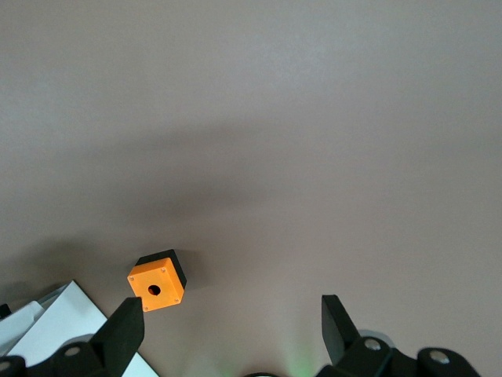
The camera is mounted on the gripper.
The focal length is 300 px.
With 250 millimetres more along my pointing direction, would I still be short of the orange box at (157, 282)?
Options: No | Yes
Answer: Yes
Do we move right or left to line up with the orange box at (157, 282)?
Options: right | left
Answer: left
